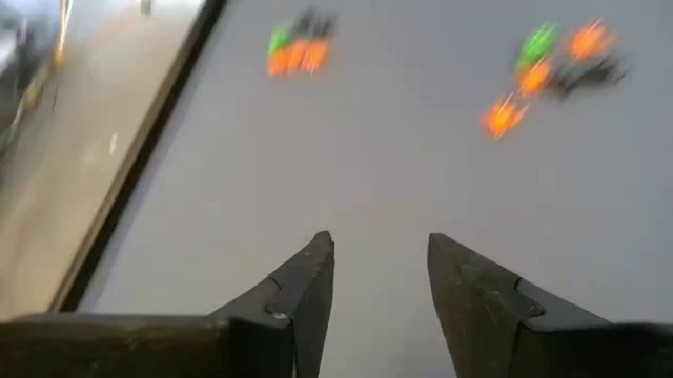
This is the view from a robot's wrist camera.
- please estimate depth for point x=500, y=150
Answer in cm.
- 27.2cm, roughly.
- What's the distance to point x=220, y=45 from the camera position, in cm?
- It's roughly 44.9cm from the lens.
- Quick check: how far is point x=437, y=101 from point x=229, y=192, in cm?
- It's about 22.0cm.
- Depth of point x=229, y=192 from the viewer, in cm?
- It's roughly 34.6cm from the lens.
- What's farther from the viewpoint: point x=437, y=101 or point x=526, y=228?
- Point x=437, y=101 sits farther back.
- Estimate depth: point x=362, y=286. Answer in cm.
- Roughly 26.6cm.
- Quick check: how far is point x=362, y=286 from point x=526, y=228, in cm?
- Straight line: 12.8cm.
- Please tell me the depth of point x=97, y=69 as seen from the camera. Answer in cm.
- Depth: 51.4cm.
